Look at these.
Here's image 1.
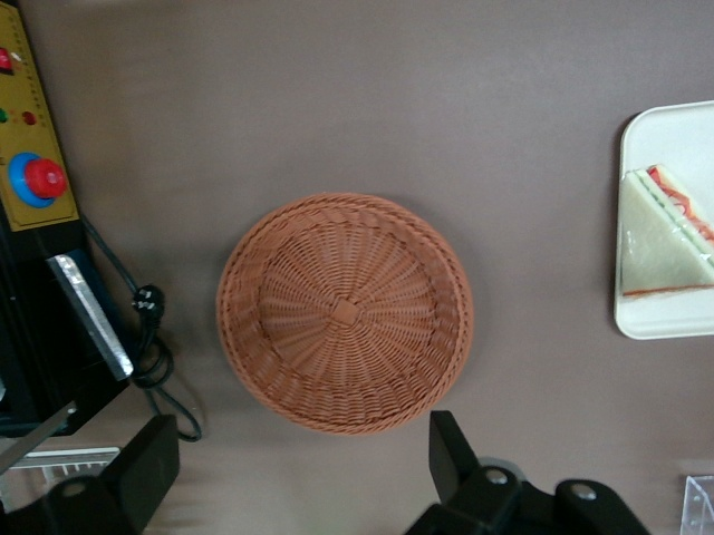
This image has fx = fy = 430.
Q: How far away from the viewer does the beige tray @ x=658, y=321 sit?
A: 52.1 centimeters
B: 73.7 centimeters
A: A: 52.1 centimeters
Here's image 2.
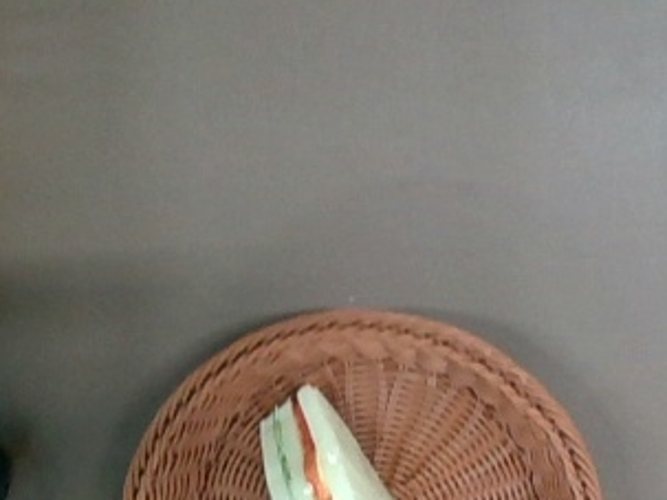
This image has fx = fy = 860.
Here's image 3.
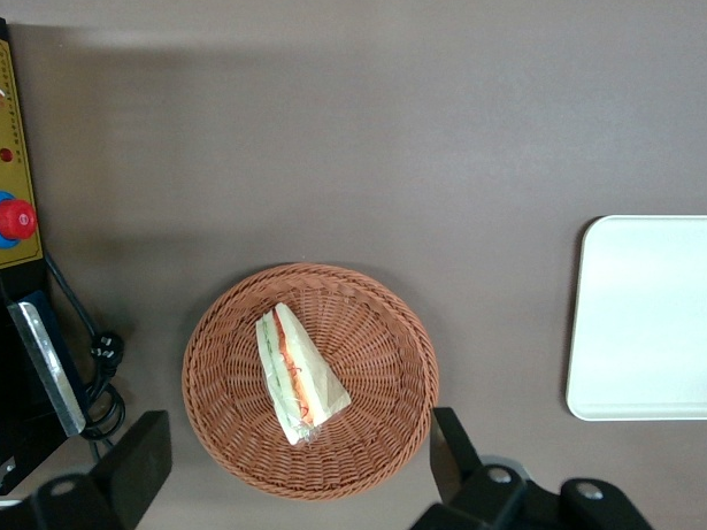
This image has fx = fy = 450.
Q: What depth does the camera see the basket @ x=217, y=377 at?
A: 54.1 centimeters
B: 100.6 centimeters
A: A: 54.1 centimeters
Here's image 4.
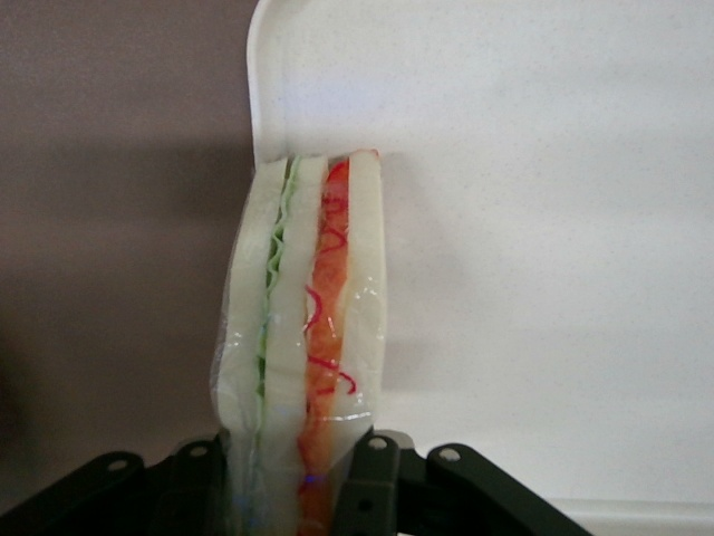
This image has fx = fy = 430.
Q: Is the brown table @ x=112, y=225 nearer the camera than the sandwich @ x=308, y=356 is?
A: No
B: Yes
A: A: No
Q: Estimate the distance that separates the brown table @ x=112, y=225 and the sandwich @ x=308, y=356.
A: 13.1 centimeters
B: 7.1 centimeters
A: A: 13.1 centimeters
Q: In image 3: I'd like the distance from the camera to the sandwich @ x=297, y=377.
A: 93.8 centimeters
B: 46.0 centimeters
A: B: 46.0 centimeters
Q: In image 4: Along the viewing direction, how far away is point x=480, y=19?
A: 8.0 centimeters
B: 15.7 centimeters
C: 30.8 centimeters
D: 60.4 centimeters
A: B: 15.7 centimeters
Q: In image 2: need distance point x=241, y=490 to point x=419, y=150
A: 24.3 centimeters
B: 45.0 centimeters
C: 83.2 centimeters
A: A: 24.3 centimeters
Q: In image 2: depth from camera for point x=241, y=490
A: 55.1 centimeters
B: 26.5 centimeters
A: A: 55.1 centimeters
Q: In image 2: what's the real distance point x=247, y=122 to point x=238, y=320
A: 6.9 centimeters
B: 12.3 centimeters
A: B: 12.3 centimeters
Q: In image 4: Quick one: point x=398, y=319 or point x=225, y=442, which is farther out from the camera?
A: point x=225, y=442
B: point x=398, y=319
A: B: point x=398, y=319
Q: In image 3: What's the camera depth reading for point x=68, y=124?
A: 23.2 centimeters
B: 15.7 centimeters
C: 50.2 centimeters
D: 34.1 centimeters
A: C: 50.2 centimeters
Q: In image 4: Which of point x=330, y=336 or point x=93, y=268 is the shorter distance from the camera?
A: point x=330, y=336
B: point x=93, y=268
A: A: point x=330, y=336
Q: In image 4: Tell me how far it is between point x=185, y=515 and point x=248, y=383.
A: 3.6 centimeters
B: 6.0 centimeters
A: A: 3.6 centimeters
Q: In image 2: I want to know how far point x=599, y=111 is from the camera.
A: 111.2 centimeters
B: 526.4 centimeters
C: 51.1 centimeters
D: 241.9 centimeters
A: C: 51.1 centimeters
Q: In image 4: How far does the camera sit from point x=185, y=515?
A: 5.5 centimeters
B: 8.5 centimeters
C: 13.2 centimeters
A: B: 8.5 centimeters
